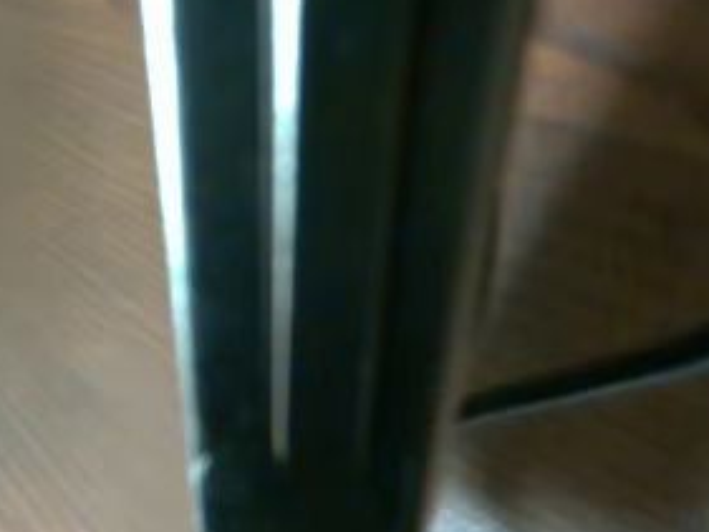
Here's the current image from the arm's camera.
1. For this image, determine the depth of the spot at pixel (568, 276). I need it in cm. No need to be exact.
The depth is 14 centimetres.
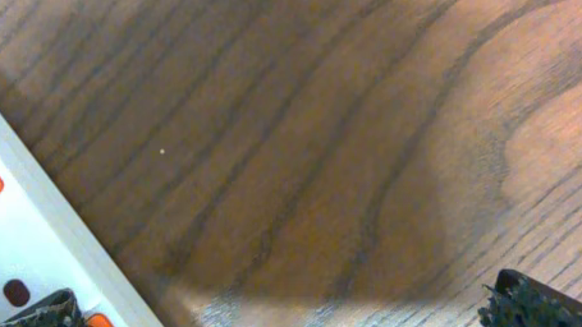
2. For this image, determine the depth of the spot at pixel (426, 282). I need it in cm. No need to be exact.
The depth is 12 centimetres.
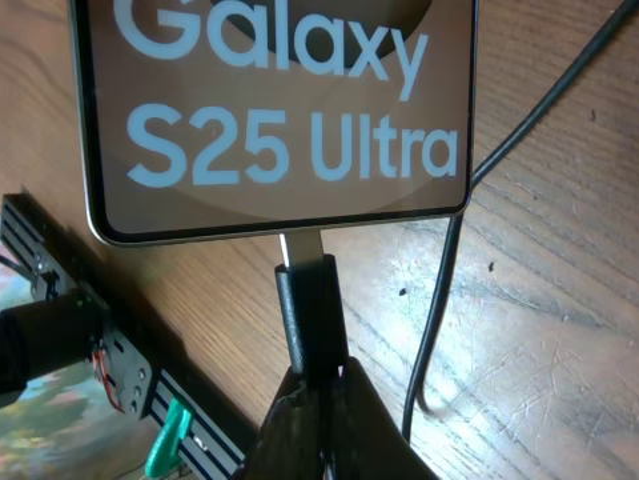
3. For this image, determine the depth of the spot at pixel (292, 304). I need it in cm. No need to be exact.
The depth is 9 centimetres.
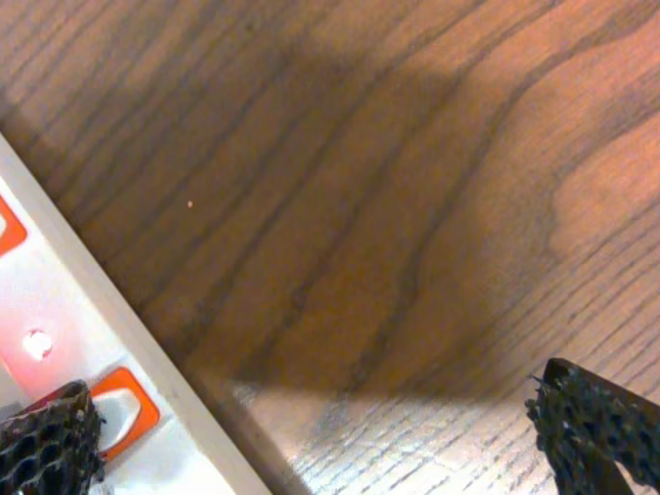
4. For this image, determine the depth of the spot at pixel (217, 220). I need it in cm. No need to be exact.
The depth is 12 centimetres.
